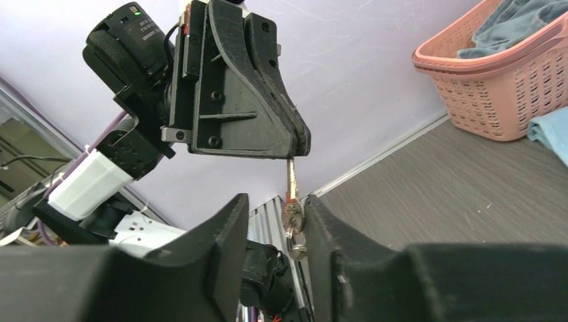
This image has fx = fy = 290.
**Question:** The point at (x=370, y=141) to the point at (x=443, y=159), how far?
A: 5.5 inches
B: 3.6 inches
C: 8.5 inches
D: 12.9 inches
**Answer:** C: 8.5 inches

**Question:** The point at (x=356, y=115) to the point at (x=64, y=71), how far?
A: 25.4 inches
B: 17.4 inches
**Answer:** A: 25.4 inches

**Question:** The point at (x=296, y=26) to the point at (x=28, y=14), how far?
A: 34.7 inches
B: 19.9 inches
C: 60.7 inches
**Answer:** B: 19.9 inches

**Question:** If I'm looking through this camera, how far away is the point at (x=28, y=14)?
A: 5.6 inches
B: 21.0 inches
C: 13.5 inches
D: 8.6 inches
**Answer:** B: 21.0 inches

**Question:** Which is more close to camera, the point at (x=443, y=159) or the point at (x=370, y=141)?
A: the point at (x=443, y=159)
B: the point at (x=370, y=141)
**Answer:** A: the point at (x=443, y=159)

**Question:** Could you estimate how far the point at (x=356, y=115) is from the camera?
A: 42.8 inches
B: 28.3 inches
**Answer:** B: 28.3 inches

